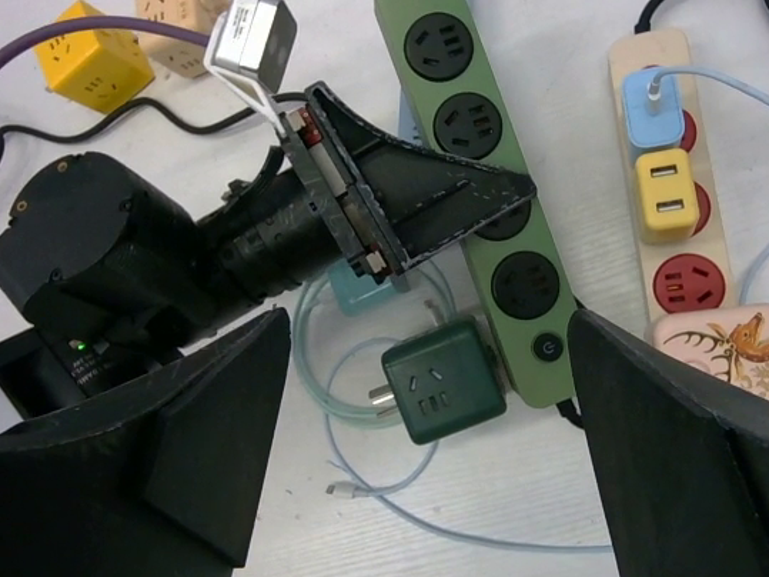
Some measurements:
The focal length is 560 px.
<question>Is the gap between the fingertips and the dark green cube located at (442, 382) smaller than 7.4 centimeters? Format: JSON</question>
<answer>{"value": false}</answer>
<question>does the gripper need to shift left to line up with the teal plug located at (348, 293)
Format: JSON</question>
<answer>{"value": true}</answer>
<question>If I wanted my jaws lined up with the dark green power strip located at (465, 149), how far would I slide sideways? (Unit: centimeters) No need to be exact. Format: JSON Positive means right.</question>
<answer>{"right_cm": 2}</answer>
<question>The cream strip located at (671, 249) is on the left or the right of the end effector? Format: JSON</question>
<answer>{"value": "right"}</answer>
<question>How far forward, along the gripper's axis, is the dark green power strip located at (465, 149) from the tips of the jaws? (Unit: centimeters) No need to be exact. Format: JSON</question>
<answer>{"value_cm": 15}</answer>
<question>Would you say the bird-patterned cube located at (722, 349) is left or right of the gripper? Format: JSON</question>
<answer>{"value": "right"}</answer>
